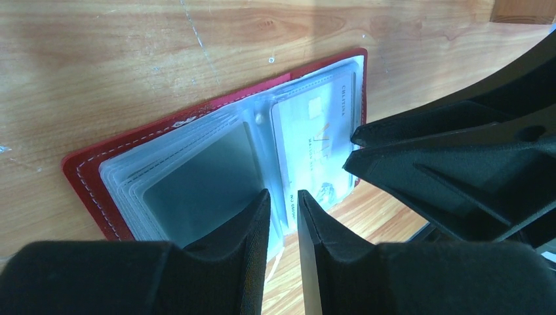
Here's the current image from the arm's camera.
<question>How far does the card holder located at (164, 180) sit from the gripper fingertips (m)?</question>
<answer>about 0.060 metres</answer>
